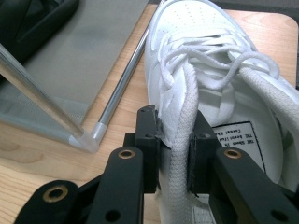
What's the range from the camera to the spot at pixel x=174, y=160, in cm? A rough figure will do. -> 8 centimeters
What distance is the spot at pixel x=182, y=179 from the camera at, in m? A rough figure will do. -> 0.09 meters
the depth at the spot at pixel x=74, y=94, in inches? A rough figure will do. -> 9 inches
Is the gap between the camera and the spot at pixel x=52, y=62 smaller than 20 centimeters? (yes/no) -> no
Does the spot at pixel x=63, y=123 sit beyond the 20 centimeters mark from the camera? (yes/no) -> no
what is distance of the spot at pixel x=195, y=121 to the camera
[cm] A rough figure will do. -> 9 centimeters
